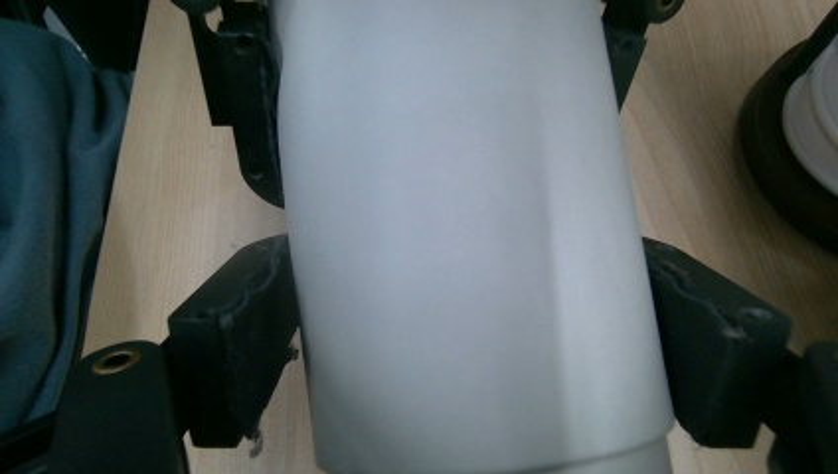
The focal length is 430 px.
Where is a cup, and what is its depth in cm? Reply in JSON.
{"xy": [459, 245], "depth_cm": 6.2}
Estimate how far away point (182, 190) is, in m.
0.195
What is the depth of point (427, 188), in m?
0.063
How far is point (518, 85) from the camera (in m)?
0.064
